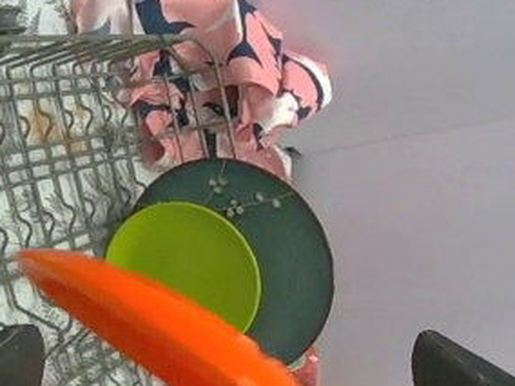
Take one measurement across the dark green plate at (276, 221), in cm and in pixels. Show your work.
Real size ≈ 19.0 cm
Opposite edges: (187, 163), (324, 322)
Size in pixels = √((324 − 187)² + (322 − 163)²) = 210 px
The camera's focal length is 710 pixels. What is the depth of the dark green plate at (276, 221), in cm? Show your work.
Distance from the camera = focal length × real size ÷ size in pixels = 710 × 19.0 ÷ 210 = 64.2 cm
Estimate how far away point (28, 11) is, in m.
0.628
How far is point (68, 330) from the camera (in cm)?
62.7
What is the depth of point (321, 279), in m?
0.633
